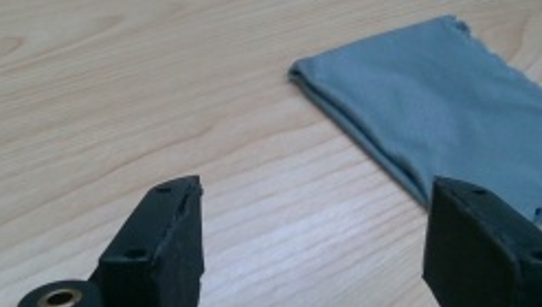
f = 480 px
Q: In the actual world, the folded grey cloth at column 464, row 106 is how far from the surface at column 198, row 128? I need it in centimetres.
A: It's about 13.2 centimetres.
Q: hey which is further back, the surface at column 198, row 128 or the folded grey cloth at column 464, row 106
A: That's the folded grey cloth at column 464, row 106.
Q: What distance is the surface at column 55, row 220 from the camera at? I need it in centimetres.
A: It's 16.1 centimetres away.
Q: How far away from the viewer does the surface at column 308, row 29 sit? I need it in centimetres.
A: It's roughly 27.2 centimetres from the lens.
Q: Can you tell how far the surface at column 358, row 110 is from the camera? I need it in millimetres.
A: Depth: 218 millimetres.
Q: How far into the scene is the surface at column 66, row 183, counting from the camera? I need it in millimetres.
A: It's 173 millimetres away.
